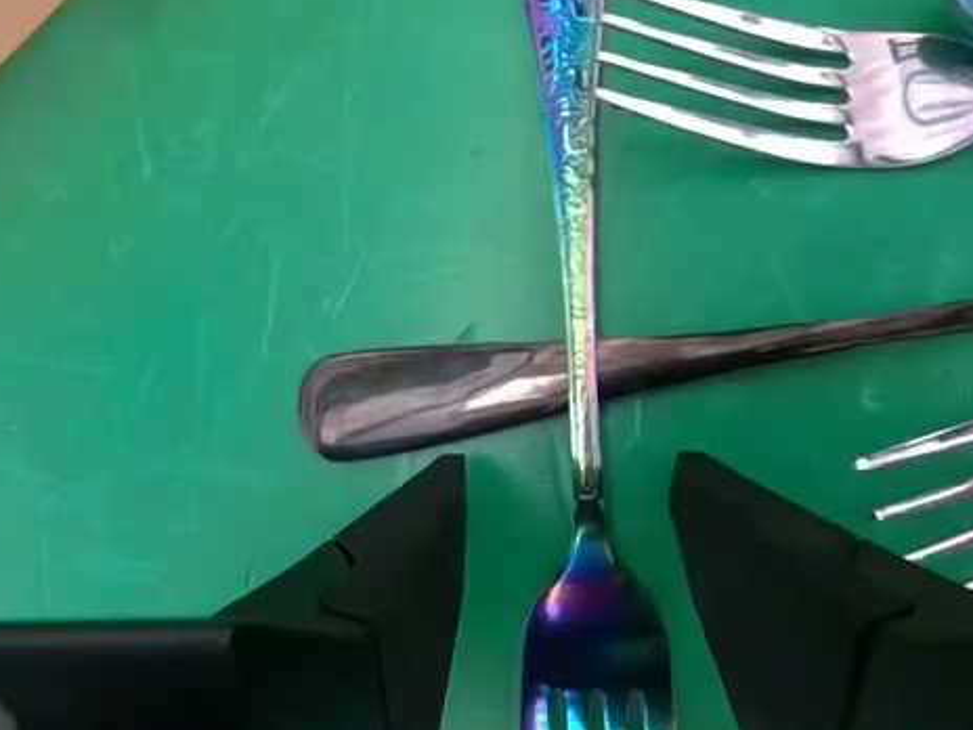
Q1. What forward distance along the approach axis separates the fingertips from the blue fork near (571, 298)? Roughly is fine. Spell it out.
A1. nine millimetres

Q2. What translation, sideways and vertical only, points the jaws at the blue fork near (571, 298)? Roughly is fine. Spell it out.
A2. zero millimetres to the left and twenty-nine millimetres up

